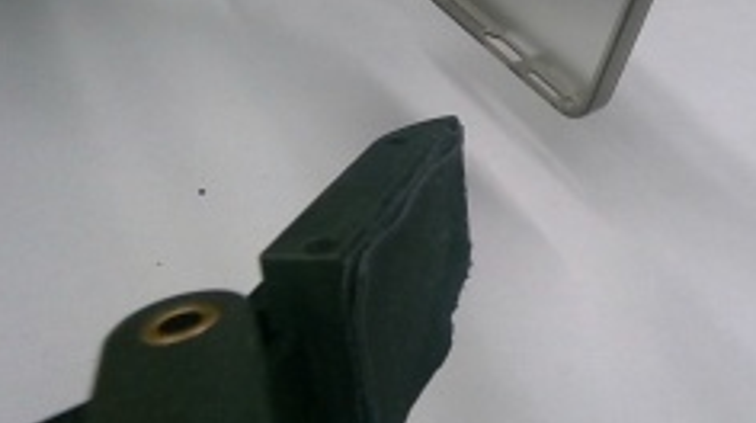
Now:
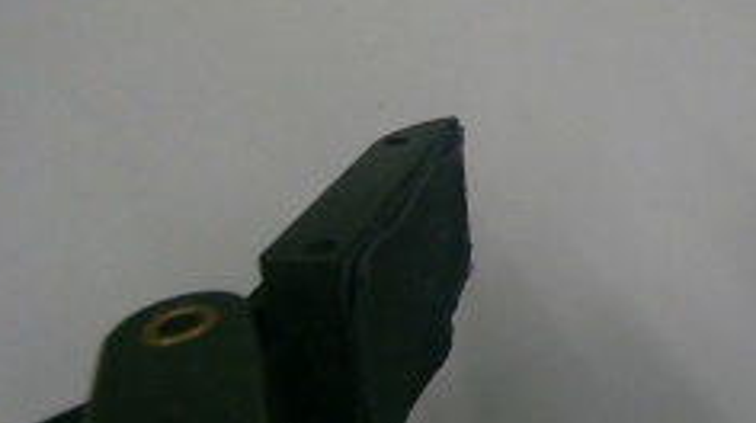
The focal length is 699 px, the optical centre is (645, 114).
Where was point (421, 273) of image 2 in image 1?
on the gripper
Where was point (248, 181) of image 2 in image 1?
out of view
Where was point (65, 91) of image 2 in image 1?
out of view
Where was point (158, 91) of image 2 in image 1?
out of view
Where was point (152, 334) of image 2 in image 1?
on the gripper
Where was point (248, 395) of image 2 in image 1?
on the gripper
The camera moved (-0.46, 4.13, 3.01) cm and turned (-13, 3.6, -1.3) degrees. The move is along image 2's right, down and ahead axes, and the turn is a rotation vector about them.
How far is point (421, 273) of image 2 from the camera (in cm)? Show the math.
Same point in image 1: it moves with the camera, so can't triangulate
Depth ≈ 7.9 cm
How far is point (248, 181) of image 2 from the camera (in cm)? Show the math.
Same point in image 1: out of view, so can't triangulate
Depth ≈ 12.0 cm
